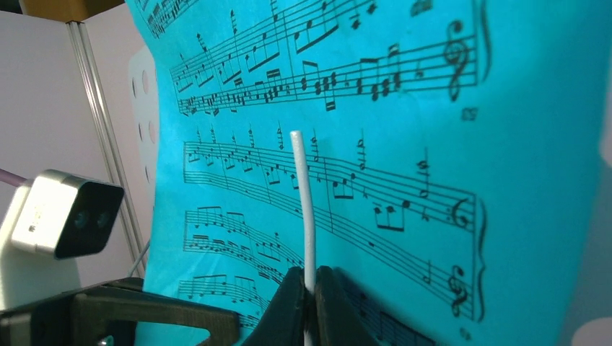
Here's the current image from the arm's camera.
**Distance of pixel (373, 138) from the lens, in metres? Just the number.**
0.073

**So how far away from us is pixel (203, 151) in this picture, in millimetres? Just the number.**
160

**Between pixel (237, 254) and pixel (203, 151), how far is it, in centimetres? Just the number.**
5.6

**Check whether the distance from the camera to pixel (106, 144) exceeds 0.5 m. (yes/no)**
yes

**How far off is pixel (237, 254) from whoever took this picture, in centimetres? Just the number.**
16.0

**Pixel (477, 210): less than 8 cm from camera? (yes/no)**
yes

